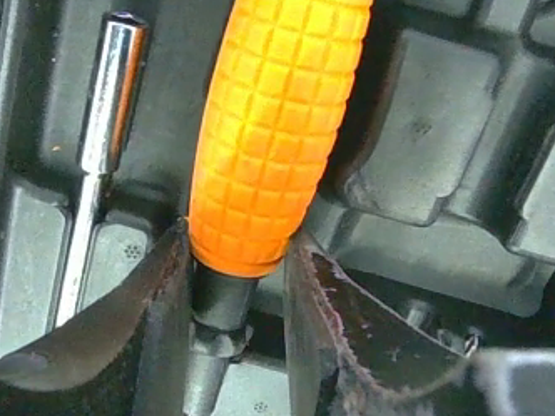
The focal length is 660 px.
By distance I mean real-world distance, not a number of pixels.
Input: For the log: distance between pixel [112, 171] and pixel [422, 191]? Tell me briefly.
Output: Approximately 6.6 centimeters.
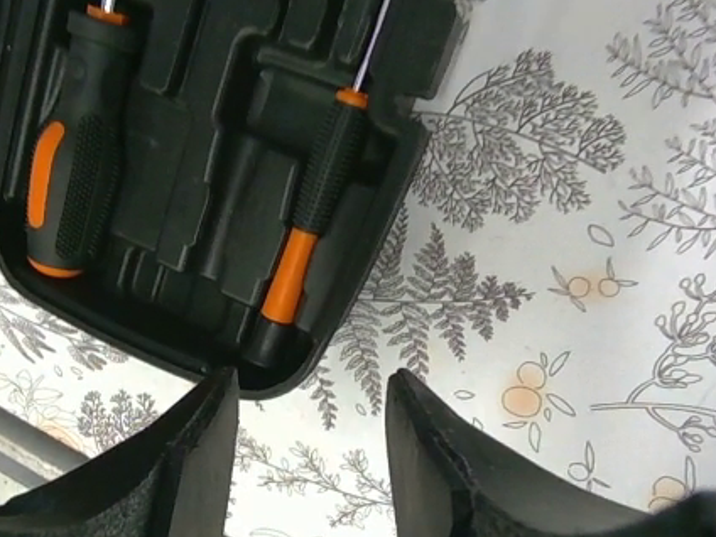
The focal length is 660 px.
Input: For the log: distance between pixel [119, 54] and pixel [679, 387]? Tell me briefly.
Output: Approximately 21.5 centimeters.
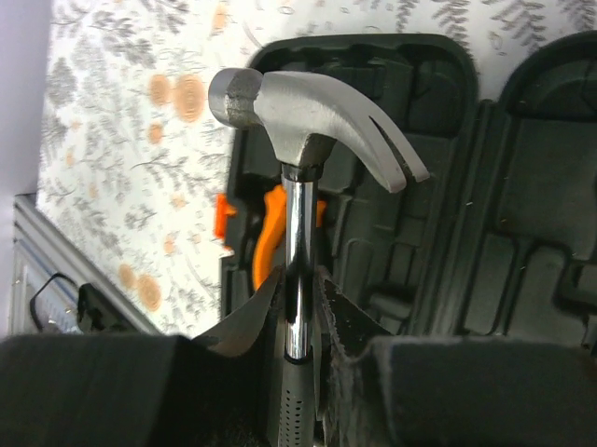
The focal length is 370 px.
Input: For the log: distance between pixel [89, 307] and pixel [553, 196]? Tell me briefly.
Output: Approximately 46.9 centimeters.
